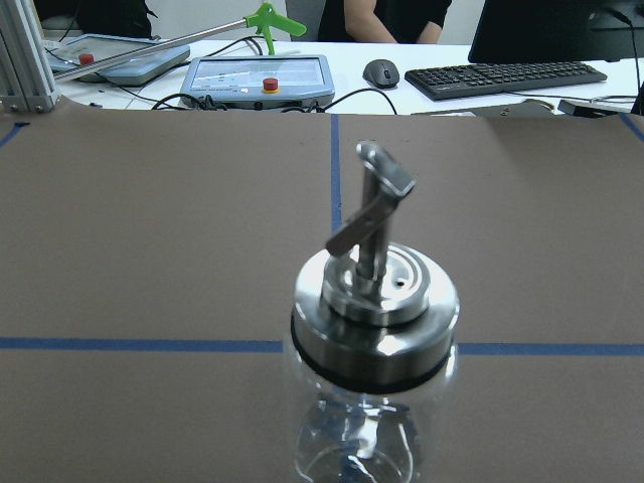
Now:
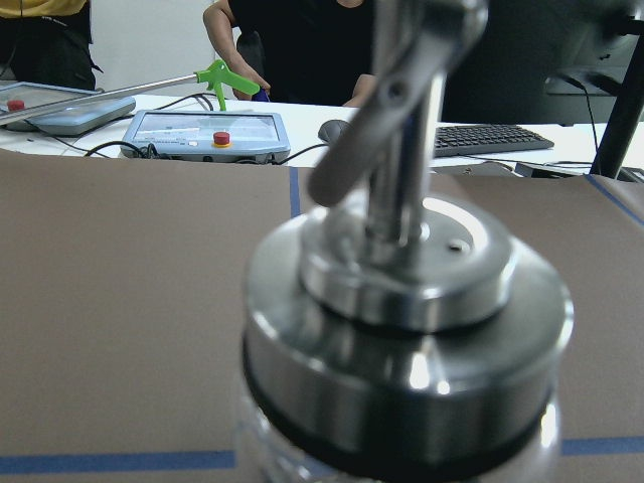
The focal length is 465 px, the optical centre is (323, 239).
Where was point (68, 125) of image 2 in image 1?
[133, 75]
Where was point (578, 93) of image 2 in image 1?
[624, 27]
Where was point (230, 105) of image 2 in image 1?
[278, 47]
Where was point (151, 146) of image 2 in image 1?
[208, 97]
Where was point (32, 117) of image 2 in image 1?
[101, 69]
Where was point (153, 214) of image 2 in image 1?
[214, 161]
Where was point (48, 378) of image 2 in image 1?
[146, 289]
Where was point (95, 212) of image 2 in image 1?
[166, 160]
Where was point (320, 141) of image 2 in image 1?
[364, 83]
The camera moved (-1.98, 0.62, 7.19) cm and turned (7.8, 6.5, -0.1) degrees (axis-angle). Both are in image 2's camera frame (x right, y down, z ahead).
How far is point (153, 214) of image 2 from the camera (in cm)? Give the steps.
Match in image 1: (214, 161)
Lens distortion: small
With the camera's turn undone = (214, 161) rotated by (-7.8, -6.5, 0.1) degrees = (159, 223)
Shift in y = 223 - 214 = 9 px, too small to triangulate
Depth by eye ≈ 45.3 cm
